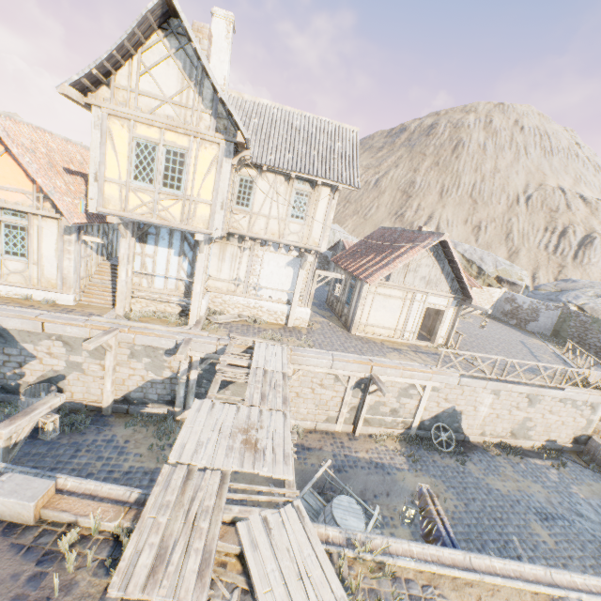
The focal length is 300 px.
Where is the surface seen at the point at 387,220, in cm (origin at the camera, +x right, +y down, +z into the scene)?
(1773, -1639, 6134)

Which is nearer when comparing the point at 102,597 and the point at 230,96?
the point at 102,597

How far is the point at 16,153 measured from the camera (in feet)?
31.3

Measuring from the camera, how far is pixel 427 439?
13.8 meters

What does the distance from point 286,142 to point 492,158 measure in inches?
2980

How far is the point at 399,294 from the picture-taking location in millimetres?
15914

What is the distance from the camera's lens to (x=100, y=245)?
44.0 ft

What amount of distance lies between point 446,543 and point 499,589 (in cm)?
96

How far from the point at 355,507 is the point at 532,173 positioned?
83.8 m

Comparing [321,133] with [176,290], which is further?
[321,133]

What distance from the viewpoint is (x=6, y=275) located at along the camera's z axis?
11.4 metres

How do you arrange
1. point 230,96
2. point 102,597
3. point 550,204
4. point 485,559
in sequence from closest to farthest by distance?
point 102,597 → point 485,559 → point 230,96 → point 550,204

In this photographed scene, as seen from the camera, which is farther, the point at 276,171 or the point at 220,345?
the point at 276,171

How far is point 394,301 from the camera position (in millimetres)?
15992

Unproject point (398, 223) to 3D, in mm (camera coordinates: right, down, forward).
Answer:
(19410, -15324, 59438)

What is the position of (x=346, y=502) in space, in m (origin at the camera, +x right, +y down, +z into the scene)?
(1.15, 5.12, 7.60)

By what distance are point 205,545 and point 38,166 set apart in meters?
12.4

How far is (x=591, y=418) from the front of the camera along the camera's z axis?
15594mm

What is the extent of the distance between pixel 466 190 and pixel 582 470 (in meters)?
61.6

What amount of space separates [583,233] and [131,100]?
67558mm

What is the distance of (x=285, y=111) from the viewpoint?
14.0 metres

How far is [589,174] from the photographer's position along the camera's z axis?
68.8 meters

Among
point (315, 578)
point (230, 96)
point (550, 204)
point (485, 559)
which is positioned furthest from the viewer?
point (550, 204)
